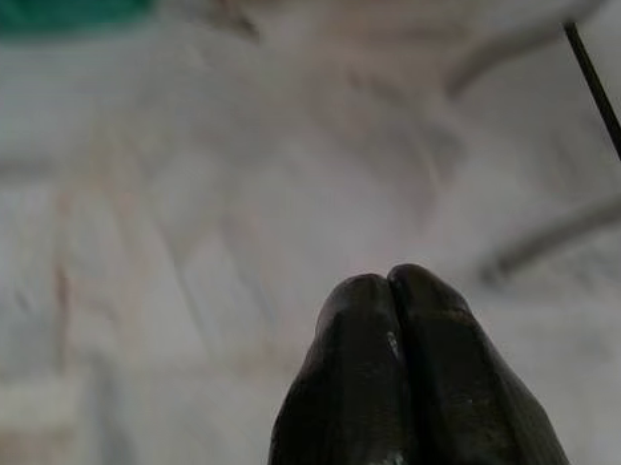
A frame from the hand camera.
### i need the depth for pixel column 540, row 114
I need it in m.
0.951 meters

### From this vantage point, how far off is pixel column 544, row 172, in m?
0.881 meters

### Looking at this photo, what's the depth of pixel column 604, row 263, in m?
0.788 meters

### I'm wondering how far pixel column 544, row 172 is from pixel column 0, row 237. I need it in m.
0.961 meters

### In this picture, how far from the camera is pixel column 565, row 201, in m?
0.845 meters

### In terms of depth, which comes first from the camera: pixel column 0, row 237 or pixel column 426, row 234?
pixel column 426, row 234

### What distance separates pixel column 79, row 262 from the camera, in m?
0.936 meters

